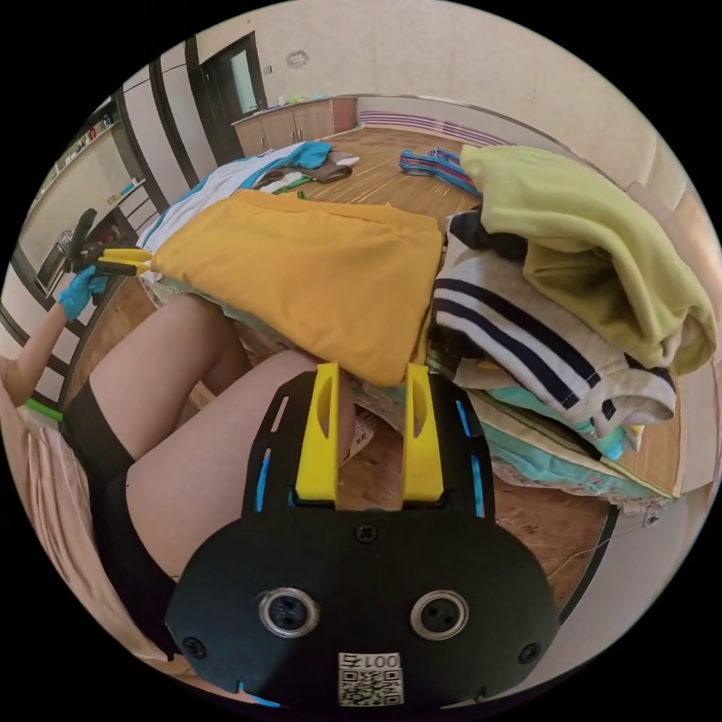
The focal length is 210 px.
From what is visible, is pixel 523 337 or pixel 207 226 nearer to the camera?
pixel 523 337

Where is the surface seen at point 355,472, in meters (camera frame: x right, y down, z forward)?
(-0.027, 0.379, 0.698)

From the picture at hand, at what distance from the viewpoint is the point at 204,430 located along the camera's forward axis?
0.549 ft

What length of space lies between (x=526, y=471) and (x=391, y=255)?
39.3 centimetres

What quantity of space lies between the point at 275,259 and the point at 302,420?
1.041ft

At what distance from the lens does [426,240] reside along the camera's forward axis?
29.6 cm

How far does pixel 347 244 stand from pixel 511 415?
0.347 meters

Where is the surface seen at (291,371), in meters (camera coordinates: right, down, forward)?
(-0.078, 0.006, 0.222)

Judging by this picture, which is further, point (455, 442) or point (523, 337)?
point (523, 337)

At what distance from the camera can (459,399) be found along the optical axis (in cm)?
9.0

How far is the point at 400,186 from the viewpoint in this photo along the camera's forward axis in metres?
0.460

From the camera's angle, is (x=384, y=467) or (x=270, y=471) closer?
(x=270, y=471)

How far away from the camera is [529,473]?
24.6 cm

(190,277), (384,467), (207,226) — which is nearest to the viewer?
(190,277)

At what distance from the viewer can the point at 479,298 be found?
0.498 ft

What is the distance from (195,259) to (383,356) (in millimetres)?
371

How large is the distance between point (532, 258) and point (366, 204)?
0.433 metres

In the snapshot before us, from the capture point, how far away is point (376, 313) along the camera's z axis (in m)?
0.241

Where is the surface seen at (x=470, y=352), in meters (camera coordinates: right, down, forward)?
(0.097, -0.013, 0.176)

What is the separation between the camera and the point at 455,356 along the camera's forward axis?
0.633 ft

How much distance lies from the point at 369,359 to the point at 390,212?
311 mm

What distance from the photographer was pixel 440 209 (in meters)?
0.408

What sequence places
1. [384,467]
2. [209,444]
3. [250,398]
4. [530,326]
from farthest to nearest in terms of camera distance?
[384,467]
[250,398]
[209,444]
[530,326]
